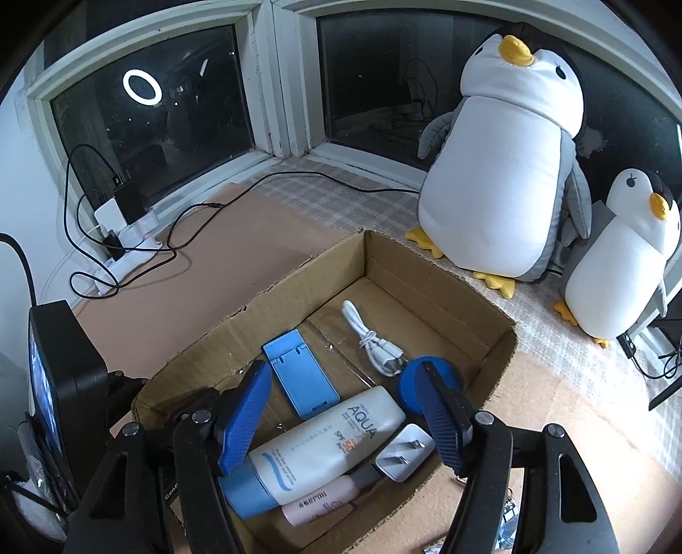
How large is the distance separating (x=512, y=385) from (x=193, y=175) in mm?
598

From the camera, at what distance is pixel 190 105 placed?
323 mm

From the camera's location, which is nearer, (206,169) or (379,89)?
(379,89)

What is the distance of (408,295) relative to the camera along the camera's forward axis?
0.245 meters

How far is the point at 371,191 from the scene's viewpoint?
15.56 inches

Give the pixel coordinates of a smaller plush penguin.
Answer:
(626,264)

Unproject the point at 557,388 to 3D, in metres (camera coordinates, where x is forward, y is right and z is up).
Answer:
(0.188, 0.219, -0.095)

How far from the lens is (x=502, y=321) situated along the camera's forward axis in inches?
6.85

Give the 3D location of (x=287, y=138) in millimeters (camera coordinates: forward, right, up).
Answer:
(466, -114, 326)

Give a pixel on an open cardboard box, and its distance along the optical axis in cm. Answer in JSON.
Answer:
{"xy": [426, 273], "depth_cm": 21.6}

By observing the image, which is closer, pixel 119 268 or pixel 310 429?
pixel 310 429

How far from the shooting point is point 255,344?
21.8 centimetres

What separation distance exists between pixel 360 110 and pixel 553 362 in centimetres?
49.0

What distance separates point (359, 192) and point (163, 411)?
15.39 inches

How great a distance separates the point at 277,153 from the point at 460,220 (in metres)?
0.423

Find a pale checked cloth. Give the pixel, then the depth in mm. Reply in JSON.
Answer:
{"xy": [307, 192], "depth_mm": 406}

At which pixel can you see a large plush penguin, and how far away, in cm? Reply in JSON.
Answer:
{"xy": [502, 171], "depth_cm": 18.8}

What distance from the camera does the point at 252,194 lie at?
408 mm

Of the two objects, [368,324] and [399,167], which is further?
[399,167]

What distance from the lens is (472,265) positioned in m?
0.269

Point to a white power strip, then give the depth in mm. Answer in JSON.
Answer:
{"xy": [137, 256], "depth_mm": 303}

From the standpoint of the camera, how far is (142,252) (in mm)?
307
